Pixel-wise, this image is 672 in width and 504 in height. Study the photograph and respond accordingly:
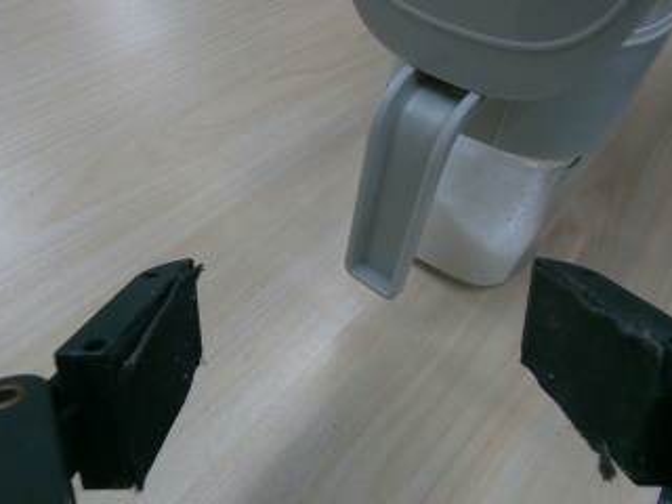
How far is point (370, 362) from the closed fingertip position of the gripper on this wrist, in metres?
0.063

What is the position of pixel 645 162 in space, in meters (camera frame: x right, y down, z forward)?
(0.175, -0.050, 0.259)

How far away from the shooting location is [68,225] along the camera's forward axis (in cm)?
20.2

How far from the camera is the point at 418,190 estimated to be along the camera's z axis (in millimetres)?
130

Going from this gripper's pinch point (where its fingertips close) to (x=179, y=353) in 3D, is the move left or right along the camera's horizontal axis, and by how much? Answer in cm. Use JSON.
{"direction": "left", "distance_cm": 3.8}

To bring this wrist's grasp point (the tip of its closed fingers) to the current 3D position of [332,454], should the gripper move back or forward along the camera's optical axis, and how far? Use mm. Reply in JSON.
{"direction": "forward", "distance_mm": 32}

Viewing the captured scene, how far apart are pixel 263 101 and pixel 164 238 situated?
0.118 m

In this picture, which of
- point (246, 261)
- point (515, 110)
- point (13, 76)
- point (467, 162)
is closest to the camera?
point (515, 110)

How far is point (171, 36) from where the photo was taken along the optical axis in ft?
1.063

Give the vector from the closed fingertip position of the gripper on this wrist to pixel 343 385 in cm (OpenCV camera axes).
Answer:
(-0.5, 4.0, 4.7)

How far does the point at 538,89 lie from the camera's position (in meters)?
0.105

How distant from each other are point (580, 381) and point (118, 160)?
0.228m

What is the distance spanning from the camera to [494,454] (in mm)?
148

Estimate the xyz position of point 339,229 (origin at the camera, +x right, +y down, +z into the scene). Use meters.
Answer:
(0.001, -0.010, 0.210)

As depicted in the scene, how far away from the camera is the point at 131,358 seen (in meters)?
0.070

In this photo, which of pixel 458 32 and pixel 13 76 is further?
pixel 13 76

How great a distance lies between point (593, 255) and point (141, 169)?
0.222 meters

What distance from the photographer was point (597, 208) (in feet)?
0.756

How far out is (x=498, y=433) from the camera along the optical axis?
0.502ft

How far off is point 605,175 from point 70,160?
28.3cm

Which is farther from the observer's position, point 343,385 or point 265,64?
point 265,64

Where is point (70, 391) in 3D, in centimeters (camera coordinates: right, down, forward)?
(-3.9, 2.0, 6.6)

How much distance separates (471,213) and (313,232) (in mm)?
72

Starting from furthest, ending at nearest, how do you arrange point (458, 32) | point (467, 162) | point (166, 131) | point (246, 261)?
point (166, 131) > point (246, 261) > point (467, 162) > point (458, 32)

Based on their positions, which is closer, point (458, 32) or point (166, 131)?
point (458, 32)

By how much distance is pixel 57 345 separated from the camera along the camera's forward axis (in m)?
0.163

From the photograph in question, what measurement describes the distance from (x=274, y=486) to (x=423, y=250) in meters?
0.103
